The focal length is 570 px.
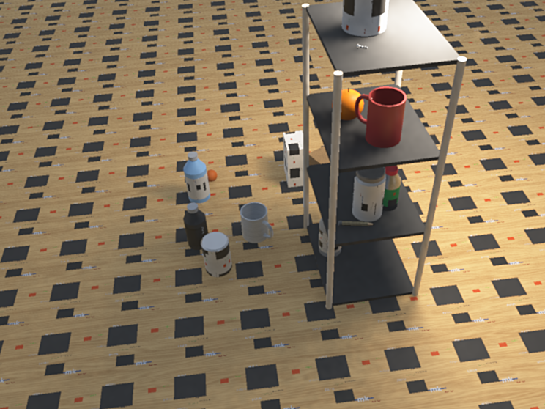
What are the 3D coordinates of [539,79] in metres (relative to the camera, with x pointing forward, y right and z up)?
(2.262, 1.065, 0.498)

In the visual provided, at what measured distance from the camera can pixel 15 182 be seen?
191.3 cm

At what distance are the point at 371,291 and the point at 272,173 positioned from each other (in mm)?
582

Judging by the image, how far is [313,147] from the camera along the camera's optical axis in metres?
1.987

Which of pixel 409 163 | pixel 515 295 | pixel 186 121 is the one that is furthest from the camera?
pixel 186 121

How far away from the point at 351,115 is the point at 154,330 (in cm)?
72.3

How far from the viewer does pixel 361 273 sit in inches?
60.55

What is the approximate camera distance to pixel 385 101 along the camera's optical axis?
1.223 m

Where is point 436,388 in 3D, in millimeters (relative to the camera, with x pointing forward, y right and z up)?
(1286, 373, -418)

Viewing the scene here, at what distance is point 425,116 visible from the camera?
6.900ft

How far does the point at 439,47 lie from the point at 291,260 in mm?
740

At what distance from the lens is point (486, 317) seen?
1.425 meters

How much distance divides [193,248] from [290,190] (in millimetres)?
380

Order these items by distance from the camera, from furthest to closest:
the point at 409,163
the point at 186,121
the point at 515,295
1. the point at 186,121
2. the point at 515,295
3. the point at 409,163

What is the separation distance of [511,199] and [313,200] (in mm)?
609

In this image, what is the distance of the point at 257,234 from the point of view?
64.16 inches

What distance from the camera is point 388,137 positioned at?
1.197 metres

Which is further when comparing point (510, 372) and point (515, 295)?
point (515, 295)

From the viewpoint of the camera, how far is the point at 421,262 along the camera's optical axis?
1.395 m

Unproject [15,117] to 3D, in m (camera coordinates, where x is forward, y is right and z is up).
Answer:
(2.214, -1.002, 0.338)

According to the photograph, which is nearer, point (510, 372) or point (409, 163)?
point (409, 163)

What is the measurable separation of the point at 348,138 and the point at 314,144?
2.493 ft

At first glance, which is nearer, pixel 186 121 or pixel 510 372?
pixel 510 372
